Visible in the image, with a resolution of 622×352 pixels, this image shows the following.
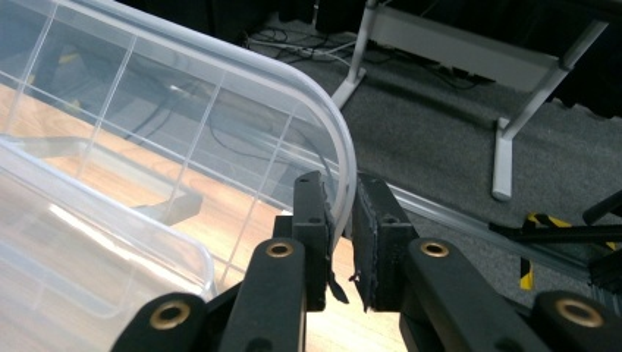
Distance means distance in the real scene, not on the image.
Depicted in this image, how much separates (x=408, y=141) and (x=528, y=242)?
582 mm

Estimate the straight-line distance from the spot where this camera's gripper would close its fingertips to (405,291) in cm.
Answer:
4.5

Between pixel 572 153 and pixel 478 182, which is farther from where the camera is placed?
pixel 572 153

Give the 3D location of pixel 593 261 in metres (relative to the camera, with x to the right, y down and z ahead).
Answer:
(0.967, 0.293, 1.083)

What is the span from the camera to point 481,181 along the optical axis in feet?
4.259

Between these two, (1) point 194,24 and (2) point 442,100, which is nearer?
(1) point 194,24

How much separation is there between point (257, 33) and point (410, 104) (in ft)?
3.030

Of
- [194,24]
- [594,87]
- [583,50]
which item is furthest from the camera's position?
[594,87]

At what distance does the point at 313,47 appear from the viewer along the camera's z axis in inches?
68.87

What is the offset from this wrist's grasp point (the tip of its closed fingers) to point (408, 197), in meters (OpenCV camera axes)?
(0.359, 0.073, 1.081)

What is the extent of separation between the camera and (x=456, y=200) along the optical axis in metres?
1.224

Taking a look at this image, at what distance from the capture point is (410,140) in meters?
1.398

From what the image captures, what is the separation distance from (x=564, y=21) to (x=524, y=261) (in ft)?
3.346

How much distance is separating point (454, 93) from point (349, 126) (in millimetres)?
658

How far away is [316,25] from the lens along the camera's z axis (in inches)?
72.60

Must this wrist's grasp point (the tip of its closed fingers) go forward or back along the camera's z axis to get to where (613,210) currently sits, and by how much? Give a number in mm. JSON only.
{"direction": "forward", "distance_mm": 825}

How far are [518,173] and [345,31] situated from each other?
1.189 m

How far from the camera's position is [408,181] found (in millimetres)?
1254

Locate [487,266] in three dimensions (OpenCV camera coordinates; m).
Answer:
(0.592, 0.301, 1.058)

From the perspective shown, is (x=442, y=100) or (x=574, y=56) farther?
(x=442, y=100)

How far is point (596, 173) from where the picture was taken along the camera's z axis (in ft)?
4.605

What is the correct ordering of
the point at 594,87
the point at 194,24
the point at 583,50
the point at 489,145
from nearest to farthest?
the point at 583,50
the point at 194,24
the point at 489,145
the point at 594,87

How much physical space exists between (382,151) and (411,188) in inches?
7.96

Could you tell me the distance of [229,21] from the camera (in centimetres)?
147.1

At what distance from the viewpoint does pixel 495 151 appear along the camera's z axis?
4.534 ft

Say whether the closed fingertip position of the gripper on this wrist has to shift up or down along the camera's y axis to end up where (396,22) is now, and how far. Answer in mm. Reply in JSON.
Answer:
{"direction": "up", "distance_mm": 641}

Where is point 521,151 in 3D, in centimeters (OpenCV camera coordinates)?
(95.5, -11.0, 143.2)
